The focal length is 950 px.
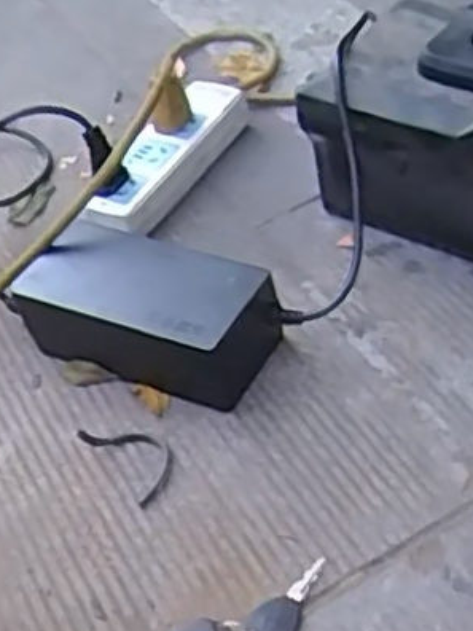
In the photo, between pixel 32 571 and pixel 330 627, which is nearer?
pixel 330 627

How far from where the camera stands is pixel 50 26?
1030mm

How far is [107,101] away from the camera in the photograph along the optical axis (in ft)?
2.924

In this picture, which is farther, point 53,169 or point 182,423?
point 53,169

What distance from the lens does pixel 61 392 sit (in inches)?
25.18

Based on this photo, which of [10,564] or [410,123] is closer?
[10,564]

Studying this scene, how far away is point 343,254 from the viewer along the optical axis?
0.699m

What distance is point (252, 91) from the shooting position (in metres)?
0.869

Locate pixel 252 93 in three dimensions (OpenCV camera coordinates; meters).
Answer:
(0.016, -0.197, 0.868)

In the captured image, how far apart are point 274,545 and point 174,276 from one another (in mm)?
192

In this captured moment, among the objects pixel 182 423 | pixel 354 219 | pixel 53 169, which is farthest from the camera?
pixel 53 169

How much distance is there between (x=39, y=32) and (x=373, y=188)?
0.481m

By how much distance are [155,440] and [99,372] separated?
7.0 cm

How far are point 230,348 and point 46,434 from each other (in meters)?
0.131

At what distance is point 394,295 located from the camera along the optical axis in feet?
2.156

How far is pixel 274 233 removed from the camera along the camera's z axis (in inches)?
29.10

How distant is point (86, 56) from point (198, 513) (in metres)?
0.590

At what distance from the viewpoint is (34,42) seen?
1.019m

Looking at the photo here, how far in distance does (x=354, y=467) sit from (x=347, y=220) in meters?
0.230

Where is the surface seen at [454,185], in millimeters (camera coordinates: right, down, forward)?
(145, -86, 627)

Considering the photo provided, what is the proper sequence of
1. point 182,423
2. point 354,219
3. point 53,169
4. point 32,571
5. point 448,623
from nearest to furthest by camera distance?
point 448,623, point 32,571, point 182,423, point 354,219, point 53,169

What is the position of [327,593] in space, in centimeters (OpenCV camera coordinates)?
(4.8, 14.8, 49.9)

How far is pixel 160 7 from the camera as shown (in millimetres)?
995
